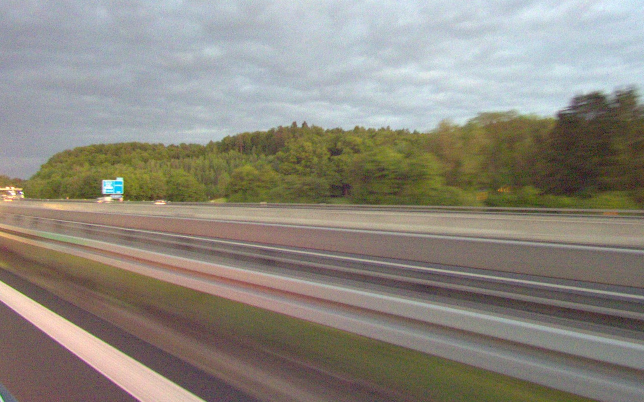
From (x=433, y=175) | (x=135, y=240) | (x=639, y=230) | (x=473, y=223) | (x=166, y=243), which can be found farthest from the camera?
(x=433, y=175)

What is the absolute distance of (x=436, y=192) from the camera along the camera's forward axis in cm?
5765

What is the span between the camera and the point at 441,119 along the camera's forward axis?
73.3m

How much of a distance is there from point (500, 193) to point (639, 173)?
2291 cm

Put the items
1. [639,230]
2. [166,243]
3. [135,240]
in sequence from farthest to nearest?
[639,230] > [135,240] > [166,243]

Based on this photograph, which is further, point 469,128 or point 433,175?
point 469,128

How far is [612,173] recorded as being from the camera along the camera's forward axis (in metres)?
62.2

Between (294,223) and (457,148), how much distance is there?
52.0m

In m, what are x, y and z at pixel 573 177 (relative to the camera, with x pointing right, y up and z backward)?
(41.36, 3.81, -67.74)

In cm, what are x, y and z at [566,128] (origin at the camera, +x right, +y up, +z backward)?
(4139, 1204, -6942)

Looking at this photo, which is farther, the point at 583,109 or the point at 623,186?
the point at 583,109

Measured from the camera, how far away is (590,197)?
6494cm

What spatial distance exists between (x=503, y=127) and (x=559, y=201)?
24.8 metres

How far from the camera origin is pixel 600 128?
64310 millimetres

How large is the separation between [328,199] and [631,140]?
48.0m

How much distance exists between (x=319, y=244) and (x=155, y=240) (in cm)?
707

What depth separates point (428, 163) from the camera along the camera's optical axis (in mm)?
57826

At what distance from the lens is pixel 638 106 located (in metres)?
59.9

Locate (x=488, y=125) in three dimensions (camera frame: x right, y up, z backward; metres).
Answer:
(31.98, 14.09, -78.84)

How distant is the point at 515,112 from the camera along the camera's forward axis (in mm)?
76998

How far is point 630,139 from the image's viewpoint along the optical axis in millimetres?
60317

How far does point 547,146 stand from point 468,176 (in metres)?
19.1

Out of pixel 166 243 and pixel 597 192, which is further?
pixel 597 192
